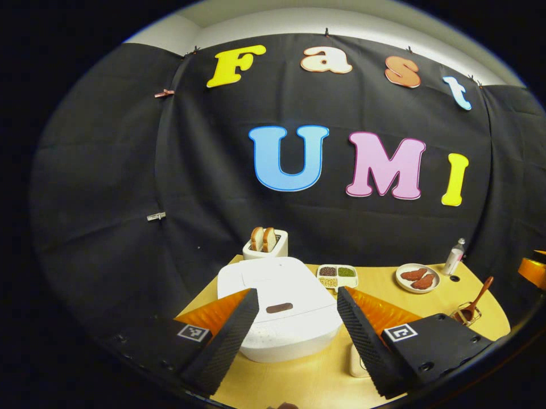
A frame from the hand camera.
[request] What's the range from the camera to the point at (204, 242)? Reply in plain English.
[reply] The point at (204, 242) lies at roughly 88.4 cm from the camera.
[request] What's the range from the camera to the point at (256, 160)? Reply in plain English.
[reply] The point at (256, 160) lies at roughly 75.4 cm from the camera.
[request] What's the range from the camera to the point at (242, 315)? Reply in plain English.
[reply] The point at (242, 315) lies at roughly 9.8 cm from the camera.
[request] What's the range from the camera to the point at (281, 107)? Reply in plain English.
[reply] The point at (281, 107) lies at roughly 67.5 cm from the camera.
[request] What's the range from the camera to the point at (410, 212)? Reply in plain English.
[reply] The point at (410, 212) lies at roughly 60.7 cm from the camera.
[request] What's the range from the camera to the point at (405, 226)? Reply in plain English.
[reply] The point at (405, 226) lies at roughly 62.6 cm from the camera.
